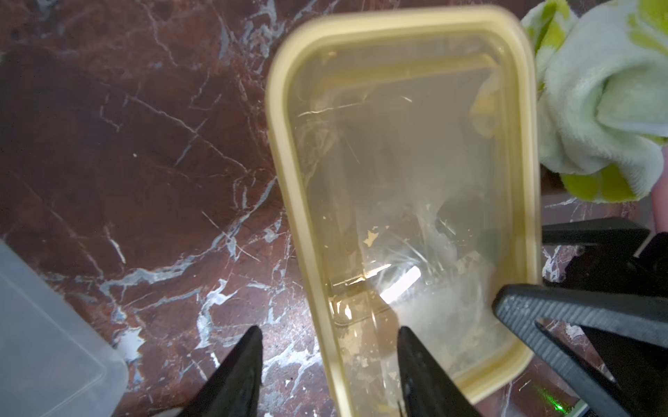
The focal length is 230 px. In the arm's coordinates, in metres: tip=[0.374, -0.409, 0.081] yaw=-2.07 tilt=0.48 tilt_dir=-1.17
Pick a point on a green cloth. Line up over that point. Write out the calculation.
Green cloth: pixel (596, 108)
Spot straight below the gripper: (329, 333)
Error right in the image ~ 0.177 m
Error up in the image ~ 0.102 m
Image right, in the arm's axes = (cos(yaw), sin(yaw)) = (cos(-2.07), sin(-2.07)) = (-0.479, -0.878)
Image up, in the arm's axes = (-sin(yaw), cos(yaw)) = (0.878, -0.479)
Move = error right * image right + error up * image up = 0.177 * (-0.479, -0.878) + 0.102 * (0.878, -0.479) = (0.005, -0.204) m
New position = tip + move = (0.374, -0.409) + (0.005, -0.204) = (0.379, -0.613) m
Length of the move = sqrt(0.005**2 + (-0.204)**2) = 0.204 m
Lined up before the move (within 0.02 m)? 0.204 >= 0.02, so no
